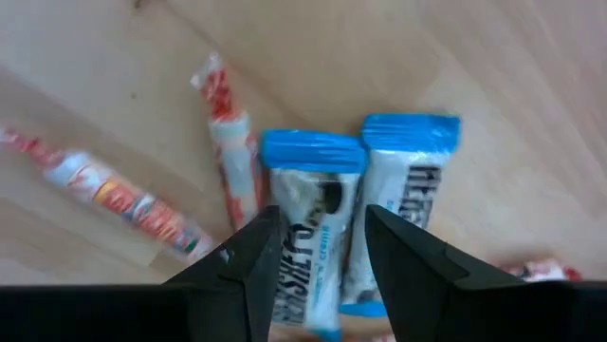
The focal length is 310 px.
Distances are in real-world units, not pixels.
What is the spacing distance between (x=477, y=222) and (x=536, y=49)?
6.7 cm

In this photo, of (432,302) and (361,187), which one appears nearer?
(432,302)

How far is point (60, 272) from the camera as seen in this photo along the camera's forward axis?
12.2 centimetres

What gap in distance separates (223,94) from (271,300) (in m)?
0.062

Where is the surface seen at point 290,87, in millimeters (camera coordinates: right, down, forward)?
(-4, -26, 98)

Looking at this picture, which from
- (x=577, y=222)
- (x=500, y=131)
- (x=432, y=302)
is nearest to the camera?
(x=432, y=302)

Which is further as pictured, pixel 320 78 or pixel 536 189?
pixel 536 189

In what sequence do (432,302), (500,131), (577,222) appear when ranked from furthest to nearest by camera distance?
(577,222) → (500,131) → (432,302)

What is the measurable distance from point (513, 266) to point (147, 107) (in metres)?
0.164

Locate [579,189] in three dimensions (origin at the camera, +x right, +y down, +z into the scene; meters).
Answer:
(0.112, 0.008, 0.124)

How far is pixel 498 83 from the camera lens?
10.2 cm

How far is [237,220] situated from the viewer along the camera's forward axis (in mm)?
107

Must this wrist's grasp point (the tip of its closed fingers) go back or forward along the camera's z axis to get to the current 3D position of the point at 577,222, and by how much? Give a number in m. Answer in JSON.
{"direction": "forward", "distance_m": 0.022}

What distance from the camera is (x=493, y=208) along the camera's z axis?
0.125 m

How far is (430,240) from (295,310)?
0.207ft

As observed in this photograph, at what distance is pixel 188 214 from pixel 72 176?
0.038 m

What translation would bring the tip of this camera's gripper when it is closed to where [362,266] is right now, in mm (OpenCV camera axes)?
(12, 18, 7)

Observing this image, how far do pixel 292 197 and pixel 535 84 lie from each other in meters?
0.090

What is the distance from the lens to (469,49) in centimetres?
9.7

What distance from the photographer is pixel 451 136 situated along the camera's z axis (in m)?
0.102

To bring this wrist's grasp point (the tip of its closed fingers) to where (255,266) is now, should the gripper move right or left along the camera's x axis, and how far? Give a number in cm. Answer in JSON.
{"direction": "left", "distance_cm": 2.0}

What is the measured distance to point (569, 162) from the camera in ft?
0.387

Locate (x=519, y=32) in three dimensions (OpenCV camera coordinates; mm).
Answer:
(68, -43, 96)

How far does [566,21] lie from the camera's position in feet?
0.314

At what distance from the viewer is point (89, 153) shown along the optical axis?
0.333 feet

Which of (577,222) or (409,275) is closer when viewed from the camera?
(409,275)

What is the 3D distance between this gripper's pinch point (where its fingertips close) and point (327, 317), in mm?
42
